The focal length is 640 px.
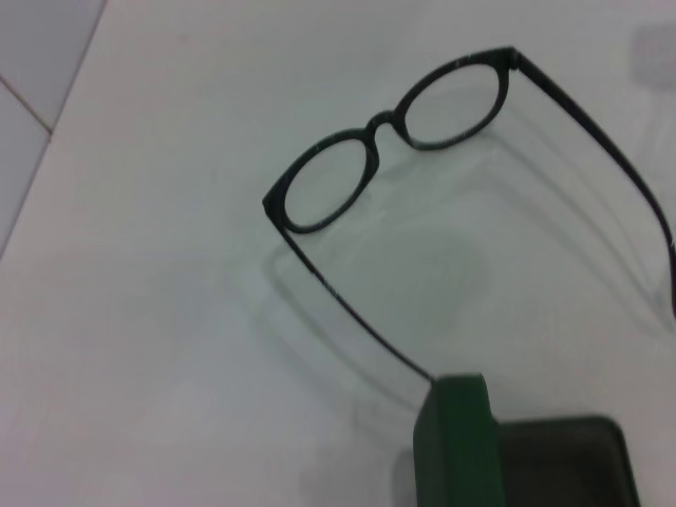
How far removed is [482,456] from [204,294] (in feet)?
0.631

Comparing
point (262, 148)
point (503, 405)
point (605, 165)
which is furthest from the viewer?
point (262, 148)

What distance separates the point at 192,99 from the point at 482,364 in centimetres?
25.6

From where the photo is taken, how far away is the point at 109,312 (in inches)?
13.96

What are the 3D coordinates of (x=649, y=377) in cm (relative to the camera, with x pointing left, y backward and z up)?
(-13.3, -27.2, -5.1)

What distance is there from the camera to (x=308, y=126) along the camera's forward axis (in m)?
0.388

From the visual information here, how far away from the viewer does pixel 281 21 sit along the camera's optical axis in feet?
1.441

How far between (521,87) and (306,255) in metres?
0.153

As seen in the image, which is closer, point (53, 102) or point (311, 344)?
point (311, 344)

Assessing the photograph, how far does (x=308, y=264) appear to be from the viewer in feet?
1.111

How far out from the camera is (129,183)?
399 mm

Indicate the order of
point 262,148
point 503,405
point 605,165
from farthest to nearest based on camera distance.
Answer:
point 262,148 → point 605,165 → point 503,405

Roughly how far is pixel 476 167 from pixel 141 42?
266 millimetres

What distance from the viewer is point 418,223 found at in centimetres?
33.6

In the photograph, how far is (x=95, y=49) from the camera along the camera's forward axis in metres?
0.469

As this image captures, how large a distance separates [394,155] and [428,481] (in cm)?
19.0

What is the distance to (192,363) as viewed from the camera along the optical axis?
32.7 centimetres

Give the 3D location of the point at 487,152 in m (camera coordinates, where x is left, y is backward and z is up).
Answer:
(-0.084, -0.347, 0.056)

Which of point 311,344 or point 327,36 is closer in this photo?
point 311,344

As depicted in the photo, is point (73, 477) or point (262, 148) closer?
point (73, 477)

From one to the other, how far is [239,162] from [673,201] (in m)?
0.233

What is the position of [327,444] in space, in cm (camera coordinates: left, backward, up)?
(0.1, -29.0, -8.5)

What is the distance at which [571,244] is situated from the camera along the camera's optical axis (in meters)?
0.310
